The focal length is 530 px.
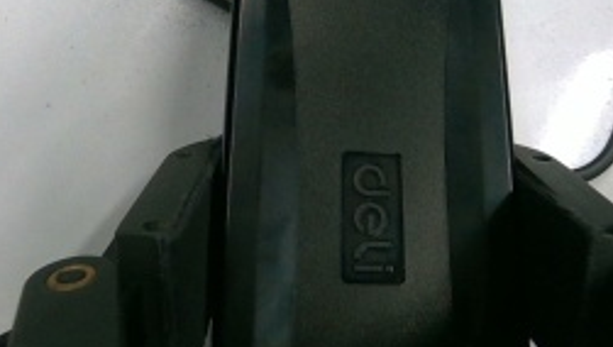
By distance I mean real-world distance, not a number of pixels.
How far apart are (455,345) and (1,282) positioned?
0.09 metres

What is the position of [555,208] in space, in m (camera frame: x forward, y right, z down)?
(0.073, 0.034, 0.005)

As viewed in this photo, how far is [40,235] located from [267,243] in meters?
0.06

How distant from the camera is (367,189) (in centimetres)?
8.0

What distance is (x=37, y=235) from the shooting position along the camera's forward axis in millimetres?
114

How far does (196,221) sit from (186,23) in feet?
0.23

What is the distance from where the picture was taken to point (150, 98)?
0.12 meters

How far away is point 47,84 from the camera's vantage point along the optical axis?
122mm

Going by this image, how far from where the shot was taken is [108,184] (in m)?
0.12

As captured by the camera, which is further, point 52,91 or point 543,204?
point 52,91

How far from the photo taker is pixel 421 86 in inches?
3.28

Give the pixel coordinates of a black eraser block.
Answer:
[360, 157]

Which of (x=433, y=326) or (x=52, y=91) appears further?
(x=52, y=91)

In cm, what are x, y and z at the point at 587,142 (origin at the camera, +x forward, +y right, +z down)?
(12.6, 6.7, -0.7)

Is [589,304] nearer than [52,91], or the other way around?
[589,304]

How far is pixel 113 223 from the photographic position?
0.12 metres

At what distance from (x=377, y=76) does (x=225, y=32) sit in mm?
57

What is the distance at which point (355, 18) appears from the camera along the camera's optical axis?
0.280 ft
